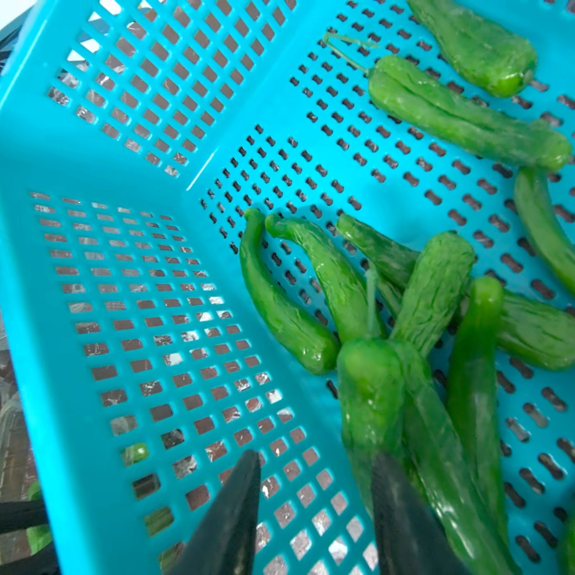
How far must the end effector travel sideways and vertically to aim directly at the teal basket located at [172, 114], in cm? left: 9.8 cm, up: 8.5 cm
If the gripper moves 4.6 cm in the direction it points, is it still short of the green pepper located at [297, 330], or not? yes
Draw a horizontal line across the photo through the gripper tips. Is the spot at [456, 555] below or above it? below
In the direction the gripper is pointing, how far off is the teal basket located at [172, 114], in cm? 18.2 cm
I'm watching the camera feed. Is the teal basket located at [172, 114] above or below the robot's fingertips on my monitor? above
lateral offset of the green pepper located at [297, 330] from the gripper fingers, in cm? left: 0.9 cm
